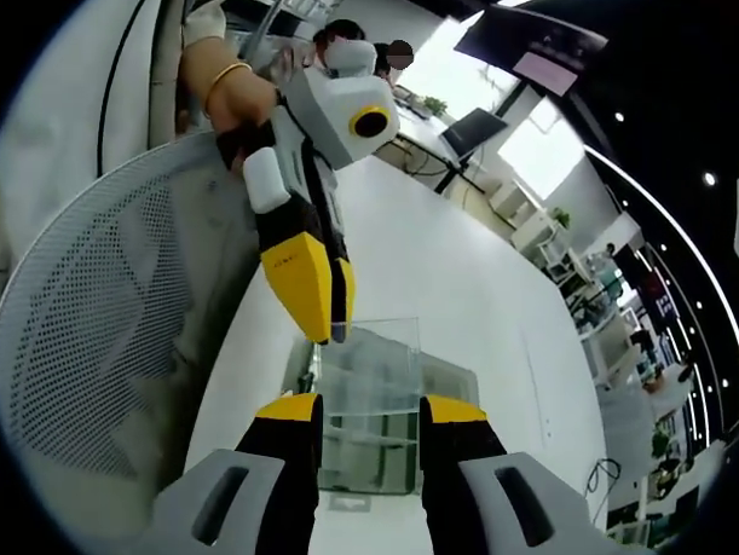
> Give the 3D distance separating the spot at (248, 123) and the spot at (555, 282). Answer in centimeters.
384.6 centimeters
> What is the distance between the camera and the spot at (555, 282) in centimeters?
288.9 centimeters
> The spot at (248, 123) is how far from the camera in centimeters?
14.1 centimeters
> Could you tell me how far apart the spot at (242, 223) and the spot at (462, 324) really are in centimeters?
38.2 centimeters
